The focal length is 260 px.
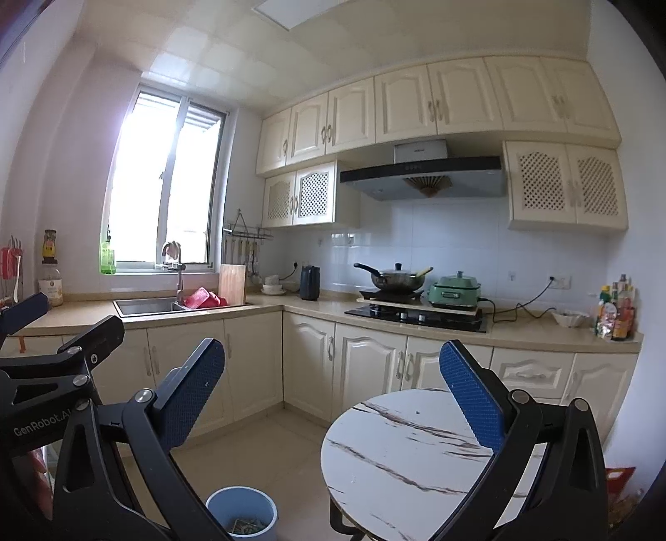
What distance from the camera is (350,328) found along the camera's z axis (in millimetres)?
1269

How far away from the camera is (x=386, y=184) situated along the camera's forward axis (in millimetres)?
1360

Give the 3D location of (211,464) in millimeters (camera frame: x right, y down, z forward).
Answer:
(-601, 997, 924)

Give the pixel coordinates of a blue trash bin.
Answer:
(241,514)

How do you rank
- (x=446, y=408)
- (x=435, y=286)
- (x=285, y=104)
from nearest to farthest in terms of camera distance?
(x=446, y=408)
(x=435, y=286)
(x=285, y=104)

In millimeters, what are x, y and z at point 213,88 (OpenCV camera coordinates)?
(-924, -1429, 1527)

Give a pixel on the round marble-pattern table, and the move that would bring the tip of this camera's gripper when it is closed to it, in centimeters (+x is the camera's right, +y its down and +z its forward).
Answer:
(399, 457), offset (13.1, 32.1, 24.7)

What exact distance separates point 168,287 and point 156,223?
1.625 ft

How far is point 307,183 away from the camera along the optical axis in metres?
1.792

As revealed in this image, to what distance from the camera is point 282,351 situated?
5.084ft

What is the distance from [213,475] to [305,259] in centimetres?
174.2

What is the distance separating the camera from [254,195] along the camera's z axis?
2006 mm

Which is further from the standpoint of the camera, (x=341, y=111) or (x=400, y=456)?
(x=341, y=111)

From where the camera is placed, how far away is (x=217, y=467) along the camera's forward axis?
90.9 cm

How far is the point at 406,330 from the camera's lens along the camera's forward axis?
1093mm

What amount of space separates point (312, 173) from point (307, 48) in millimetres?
912

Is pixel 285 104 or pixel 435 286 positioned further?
pixel 285 104

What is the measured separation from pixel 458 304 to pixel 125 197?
6.955 feet

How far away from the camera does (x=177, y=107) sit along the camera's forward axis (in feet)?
4.959
